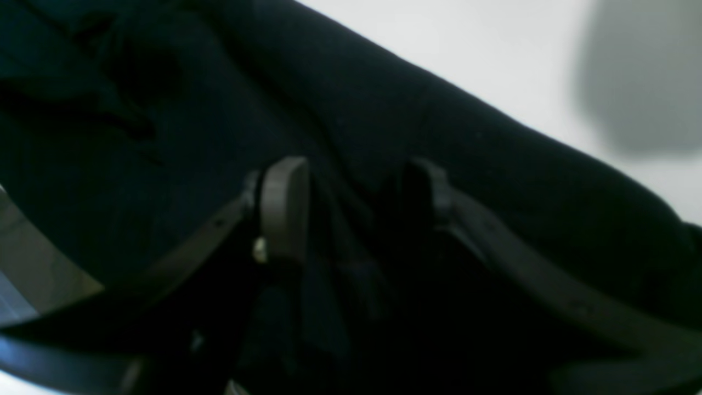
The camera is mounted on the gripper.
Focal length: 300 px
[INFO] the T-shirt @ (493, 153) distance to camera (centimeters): 12
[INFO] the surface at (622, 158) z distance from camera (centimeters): 12
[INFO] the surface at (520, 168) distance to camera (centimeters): 12
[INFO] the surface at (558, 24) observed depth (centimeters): 13
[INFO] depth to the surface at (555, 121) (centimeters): 13
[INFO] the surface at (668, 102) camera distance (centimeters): 12
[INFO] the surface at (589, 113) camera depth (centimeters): 13
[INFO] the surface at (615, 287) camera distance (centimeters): 11
